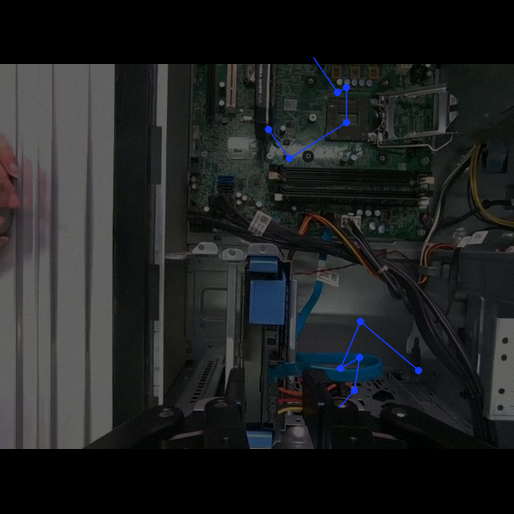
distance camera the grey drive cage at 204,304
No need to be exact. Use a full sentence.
In camera coordinates, the grey drive cage at 204,304 has a depth of 0.35 metres.

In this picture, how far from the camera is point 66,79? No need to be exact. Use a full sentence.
From where the picture was taken, point 66,79 is about 0.35 metres away.

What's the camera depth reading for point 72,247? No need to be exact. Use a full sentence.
The scene depth at point 72,247 is 0.36 metres.

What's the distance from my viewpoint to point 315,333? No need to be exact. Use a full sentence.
Point 315,333 appears at a camera distance of 0.36 metres.

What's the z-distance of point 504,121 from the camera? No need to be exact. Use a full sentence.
The range from the camera to point 504,121 is 0.26 metres.

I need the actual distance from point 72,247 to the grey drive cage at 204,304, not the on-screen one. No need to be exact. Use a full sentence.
The 3D distance between point 72,247 and the grey drive cage at 204,304 comes to 0.16 metres.

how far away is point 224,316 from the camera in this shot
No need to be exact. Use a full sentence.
Point 224,316 has a depth from the camera of 0.35 metres.

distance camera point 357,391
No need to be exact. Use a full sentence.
The depth of point 357,391 is 0.31 metres.

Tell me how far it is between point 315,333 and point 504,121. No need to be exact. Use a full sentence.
The straight-line distance between point 315,333 and point 504,121 is 0.26 metres.

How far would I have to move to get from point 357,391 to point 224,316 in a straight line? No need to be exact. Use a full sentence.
The direct distance between point 357,391 and point 224,316 works out to 0.16 metres.

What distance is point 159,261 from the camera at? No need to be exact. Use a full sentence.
From the lens, point 159,261 is about 0.18 metres away.

